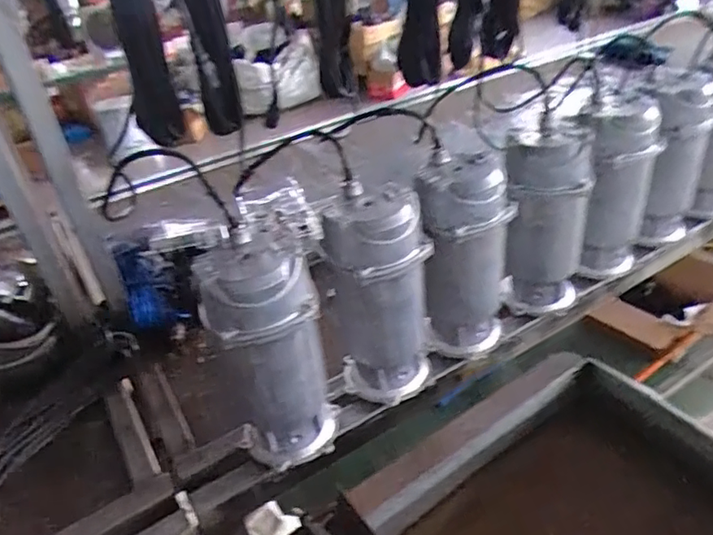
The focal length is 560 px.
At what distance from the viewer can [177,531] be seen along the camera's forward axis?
0.699 metres

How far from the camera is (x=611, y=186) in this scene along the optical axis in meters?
0.896

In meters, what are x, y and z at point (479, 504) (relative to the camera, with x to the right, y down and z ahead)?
(0.194, 0.375, 0.886)

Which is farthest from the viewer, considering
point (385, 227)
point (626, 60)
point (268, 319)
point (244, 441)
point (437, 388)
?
point (626, 60)

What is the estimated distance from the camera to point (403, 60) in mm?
1034

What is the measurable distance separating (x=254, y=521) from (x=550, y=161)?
89.0 centimetres

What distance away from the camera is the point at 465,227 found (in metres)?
0.739

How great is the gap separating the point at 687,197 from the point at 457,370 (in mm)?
553

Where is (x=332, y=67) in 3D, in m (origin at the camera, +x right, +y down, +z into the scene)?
(-0.038, -0.325, 0.907)

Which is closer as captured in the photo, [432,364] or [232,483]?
[232,483]

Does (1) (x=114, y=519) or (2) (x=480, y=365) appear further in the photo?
(2) (x=480, y=365)

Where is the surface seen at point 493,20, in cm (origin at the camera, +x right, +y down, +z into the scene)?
(26.6, -47.8, 108.3)

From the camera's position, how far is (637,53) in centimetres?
110.1

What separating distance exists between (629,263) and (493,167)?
43.4 centimetres

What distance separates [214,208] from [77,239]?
40.0 centimetres

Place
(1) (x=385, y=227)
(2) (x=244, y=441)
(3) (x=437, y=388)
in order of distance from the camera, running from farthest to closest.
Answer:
(3) (x=437, y=388) > (2) (x=244, y=441) > (1) (x=385, y=227)

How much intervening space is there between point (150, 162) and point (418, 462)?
1221mm

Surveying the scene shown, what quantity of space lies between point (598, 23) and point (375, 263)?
1.013m

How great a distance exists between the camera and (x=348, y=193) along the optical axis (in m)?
0.720

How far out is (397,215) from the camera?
2.219 feet

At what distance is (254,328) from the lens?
61.0 cm

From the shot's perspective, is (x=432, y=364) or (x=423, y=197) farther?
(x=432, y=364)

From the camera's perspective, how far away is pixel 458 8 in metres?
1.007
